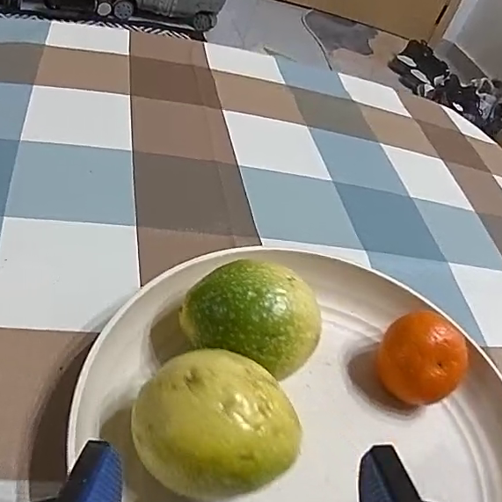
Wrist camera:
Suppose a detector swapped the horizontal pixel positions of the green fruit at column 214, row 427 and the small orange at column 420, row 363, with x growing rightward. Would the x-value it gives the small orange at column 420, row 363 be too large or too small?
A: too large B: too small
B
If a tool sweeps the green fruit at column 214, row 427 rightward in the camera image, does the green fruit at column 214, row 427 get closer to the small orange at column 420, row 363?
A: no B: yes
B
